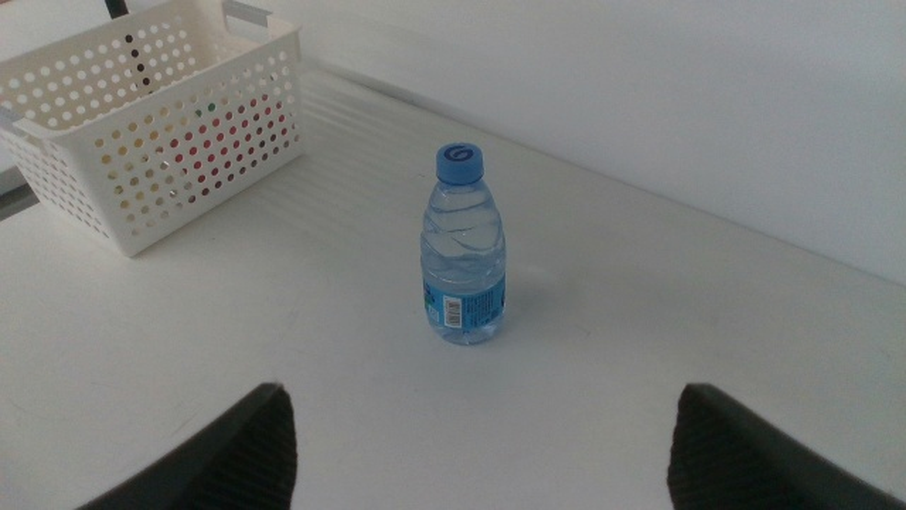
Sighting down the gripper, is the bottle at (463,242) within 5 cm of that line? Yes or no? no
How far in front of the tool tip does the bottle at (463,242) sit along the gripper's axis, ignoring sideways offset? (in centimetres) Around 31.9 cm forward.
